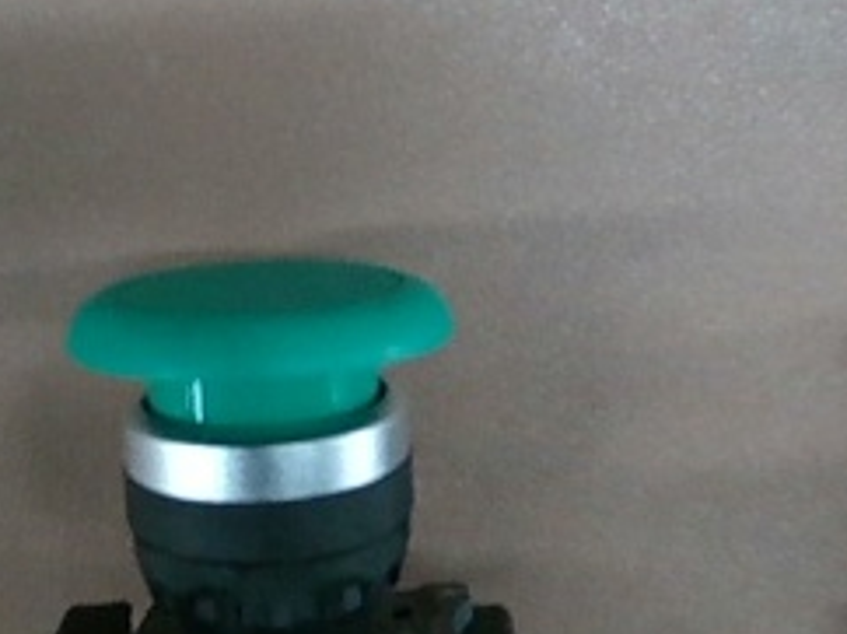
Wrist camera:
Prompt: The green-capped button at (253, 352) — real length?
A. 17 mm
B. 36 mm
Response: B

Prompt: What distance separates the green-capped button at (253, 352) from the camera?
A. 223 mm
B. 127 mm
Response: B

